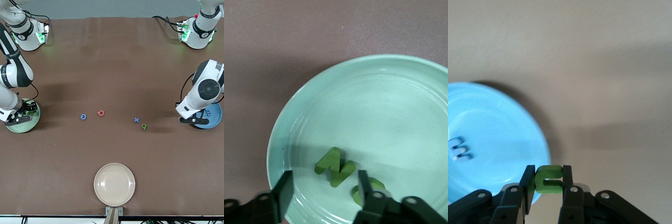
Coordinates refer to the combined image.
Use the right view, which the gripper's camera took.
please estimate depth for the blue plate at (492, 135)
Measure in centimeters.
24.6 centimeters
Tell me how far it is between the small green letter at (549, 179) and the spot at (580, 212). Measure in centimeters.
6.6 centimeters
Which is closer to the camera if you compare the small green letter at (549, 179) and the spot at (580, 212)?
The spot at (580, 212)
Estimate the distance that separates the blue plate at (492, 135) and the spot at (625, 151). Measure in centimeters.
17.9 centimeters
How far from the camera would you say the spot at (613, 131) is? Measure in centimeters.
22.8 centimeters
